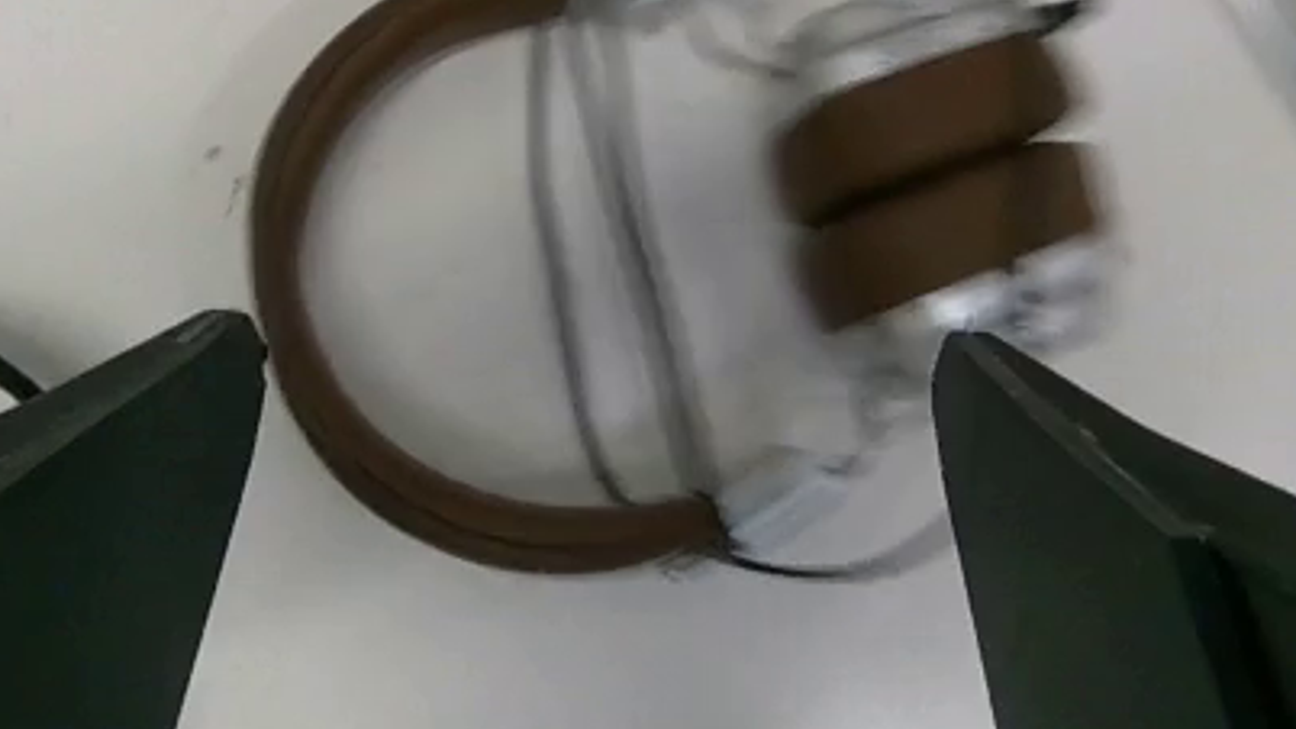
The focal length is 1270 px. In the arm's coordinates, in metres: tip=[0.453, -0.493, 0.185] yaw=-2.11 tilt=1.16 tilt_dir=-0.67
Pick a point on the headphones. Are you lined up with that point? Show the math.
Headphones: at (859, 146)
Where the gripper would land, going straight down: (422, 447)
Gap right in the picture ≈ 0.087 m
Gap up in the picture ≈ 0.065 m
Picture right, in the arm's axes = (cos(yaw), sin(yaw)) = (cos(-2.11), sin(-2.11)) = (-0.513, -0.858)
Picture up, in the arm's axes = (-sin(yaw), cos(yaw)) = (0.858, -0.513)
Move = gap right * picture right + gap up * picture up = 0.087 * (-0.513, -0.858) + 0.065 * (0.858, -0.513) = (0.011, -0.108) m
Goal = tip + move = (0.453, -0.493) + (0.011, -0.108) = (0.464, -0.601) m
Distance to move = sqrt(0.011^2 + (-0.108)^2) = 0.109 m
Lined up (within 0.02 m)? 0.109 >= 0.02, so no
